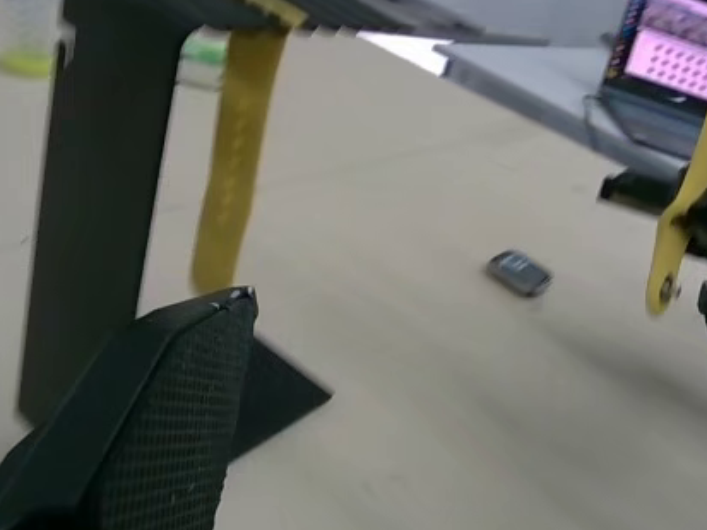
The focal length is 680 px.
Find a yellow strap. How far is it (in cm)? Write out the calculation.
Pixel: (254, 53)
Edge pixels: (212, 156), (257, 166)
Size in pixels = √((257 - 212)² + (166 - 156)²) = 46 px
Real size ≈ 1.3 cm
Depth = focal length × real size / size in pixels = 680 × 1.3 / 46 = 19.2 cm
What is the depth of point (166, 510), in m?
0.068
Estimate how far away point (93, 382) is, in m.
0.068
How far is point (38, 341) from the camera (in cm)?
21.0
